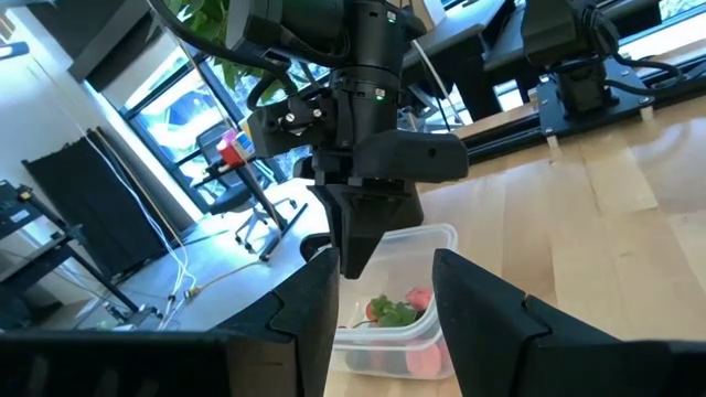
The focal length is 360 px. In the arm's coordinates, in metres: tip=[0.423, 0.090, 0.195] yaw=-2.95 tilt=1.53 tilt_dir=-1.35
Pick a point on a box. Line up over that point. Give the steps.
Box: pixel (403, 352)
Spot straight below the gripper: below the image
Gap right in the image ≈ -0.053 m
Gap up in the image ≈ 0.120 m
Image right, in the arm's axes = (cos(yaw), sin(yaw)) = (cos(-2.95), sin(-2.95)) = (-0.982, -0.190)
Image up, in the arm's axes = (-sin(yaw), cos(yaw)) = (0.190, -0.982)
Move = gap right × image right + gap up × image up = -0.053 × (-0.982, -0.190) + 0.120 × (0.190, -0.982) = (0.075, -0.108) m
New position = tip + move = (0.423, 0.090) + (0.075, -0.108) = (0.498, -0.018) m
Length of the move = √(0.075² + (-0.108)²) = 0.131 m
Lined up already (within 0.02 m)? 0.131 ≥ 0.02, so no
